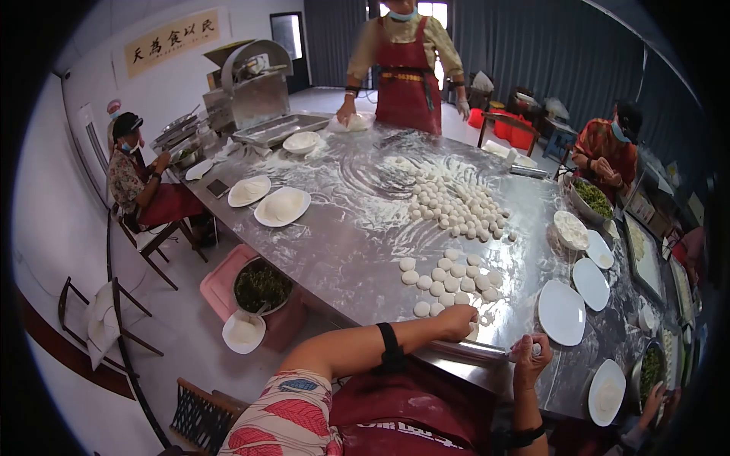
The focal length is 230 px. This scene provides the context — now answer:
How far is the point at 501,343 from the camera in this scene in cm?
40.8

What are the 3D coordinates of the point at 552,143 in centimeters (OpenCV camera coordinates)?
(228.7, -113.9, 204.7)

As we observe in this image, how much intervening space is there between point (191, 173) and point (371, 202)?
946mm

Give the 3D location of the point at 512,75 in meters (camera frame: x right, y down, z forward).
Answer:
(2.001, -2.215, 2.194)

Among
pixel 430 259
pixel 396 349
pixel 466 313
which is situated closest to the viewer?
pixel 396 349

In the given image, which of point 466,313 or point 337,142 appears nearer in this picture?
point 466,313

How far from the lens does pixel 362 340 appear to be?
0.323 meters

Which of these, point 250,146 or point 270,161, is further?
point 250,146

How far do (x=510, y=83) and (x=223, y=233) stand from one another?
367.0 cm

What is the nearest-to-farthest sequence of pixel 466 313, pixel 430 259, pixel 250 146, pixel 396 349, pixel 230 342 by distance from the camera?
pixel 396 349
pixel 466 313
pixel 430 259
pixel 230 342
pixel 250 146

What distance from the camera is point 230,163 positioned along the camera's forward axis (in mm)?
967

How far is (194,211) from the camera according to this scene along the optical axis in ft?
3.681

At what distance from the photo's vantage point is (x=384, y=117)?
3.635 feet

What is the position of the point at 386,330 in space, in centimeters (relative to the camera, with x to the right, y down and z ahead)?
(2.7, 15.2, 34.9)

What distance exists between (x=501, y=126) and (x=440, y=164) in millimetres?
2081

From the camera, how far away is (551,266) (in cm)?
52.9

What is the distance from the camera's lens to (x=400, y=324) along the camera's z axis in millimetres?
360

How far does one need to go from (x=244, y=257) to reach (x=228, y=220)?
290 millimetres

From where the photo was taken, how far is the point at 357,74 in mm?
932

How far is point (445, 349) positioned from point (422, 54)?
112.5 centimetres

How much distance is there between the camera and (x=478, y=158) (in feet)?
2.996

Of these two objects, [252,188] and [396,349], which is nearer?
[396,349]

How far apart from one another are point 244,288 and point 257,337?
205mm
